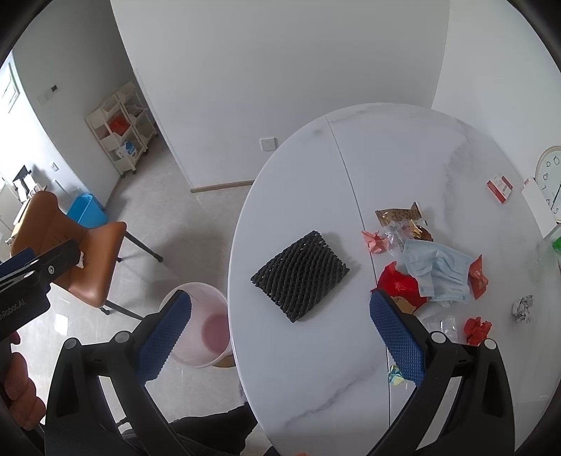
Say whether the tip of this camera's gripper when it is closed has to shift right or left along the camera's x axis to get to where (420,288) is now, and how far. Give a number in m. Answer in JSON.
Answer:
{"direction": "right", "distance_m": 0.184}

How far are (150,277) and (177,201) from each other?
0.622 meters

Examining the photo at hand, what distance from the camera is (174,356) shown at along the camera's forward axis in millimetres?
488

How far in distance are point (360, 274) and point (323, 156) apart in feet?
0.976

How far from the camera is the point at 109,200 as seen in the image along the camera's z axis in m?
1.664

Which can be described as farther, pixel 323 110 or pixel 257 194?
pixel 323 110

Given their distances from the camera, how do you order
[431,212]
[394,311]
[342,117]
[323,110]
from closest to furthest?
[394,311], [431,212], [342,117], [323,110]

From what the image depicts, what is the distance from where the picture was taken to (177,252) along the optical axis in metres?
1.283

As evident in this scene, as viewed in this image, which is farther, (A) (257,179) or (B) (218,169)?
(B) (218,169)

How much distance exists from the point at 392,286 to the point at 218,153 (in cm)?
125.4

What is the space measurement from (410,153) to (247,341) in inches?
23.10

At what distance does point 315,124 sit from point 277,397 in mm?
655

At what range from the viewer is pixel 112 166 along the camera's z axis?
1656mm

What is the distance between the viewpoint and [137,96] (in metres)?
1.650

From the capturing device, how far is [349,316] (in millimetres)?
302

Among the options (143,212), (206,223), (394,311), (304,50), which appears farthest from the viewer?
(143,212)

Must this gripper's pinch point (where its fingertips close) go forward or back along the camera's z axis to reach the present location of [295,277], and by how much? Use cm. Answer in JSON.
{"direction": "forward", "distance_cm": 19.8}

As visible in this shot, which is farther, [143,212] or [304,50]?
[143,212]

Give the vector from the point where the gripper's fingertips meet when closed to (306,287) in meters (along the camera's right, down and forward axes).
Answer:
(0.039, 0.048, 0.188)

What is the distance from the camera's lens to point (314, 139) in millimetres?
534

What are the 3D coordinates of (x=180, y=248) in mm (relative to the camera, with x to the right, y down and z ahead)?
(-645, 108, 1297)

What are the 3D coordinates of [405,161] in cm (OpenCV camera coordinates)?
(32.1, -17.8, 46.6)

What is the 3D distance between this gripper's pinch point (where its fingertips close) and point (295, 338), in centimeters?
20.6

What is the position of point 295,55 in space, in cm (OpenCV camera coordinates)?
(6.9, -81.0, 74.9)

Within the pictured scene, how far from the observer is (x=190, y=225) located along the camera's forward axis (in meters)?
1.385

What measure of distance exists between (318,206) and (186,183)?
149.8cm

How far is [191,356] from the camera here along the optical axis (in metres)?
0.560
